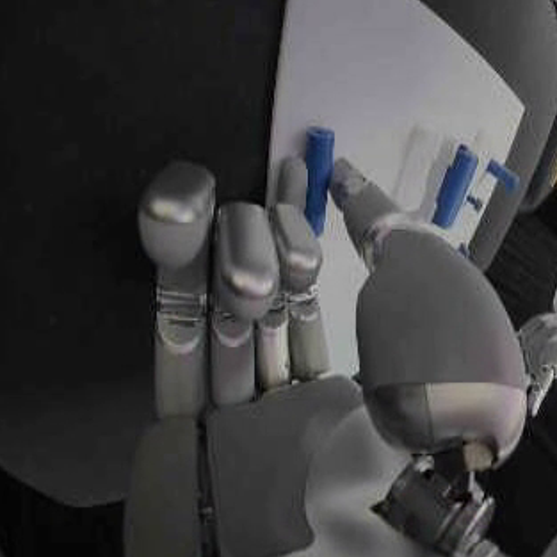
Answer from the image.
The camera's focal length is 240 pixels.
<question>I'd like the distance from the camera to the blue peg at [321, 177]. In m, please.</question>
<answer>0.114 m.</answer>
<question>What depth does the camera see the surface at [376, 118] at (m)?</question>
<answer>0.123 m.</answer>
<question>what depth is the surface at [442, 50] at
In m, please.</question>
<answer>0.106 m.</answer>
